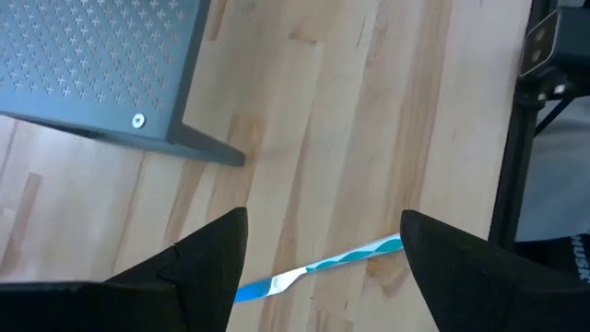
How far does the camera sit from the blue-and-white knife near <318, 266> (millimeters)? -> 296 mm
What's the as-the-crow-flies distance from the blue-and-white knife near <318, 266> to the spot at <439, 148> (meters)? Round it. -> 0.17 m
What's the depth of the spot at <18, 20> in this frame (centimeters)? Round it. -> 24 cm
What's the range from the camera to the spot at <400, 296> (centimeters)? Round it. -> 28 cm
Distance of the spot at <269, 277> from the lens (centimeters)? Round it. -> 31 cm
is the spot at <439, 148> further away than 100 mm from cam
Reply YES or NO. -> YES
